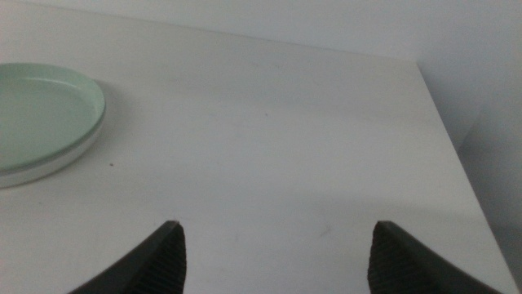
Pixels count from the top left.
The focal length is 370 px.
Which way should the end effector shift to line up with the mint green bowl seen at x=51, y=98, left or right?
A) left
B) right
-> A)
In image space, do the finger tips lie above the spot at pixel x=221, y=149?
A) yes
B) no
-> B)
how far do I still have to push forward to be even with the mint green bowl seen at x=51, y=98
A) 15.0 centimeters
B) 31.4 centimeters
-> B)
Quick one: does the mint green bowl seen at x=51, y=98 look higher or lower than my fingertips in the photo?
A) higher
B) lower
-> A)
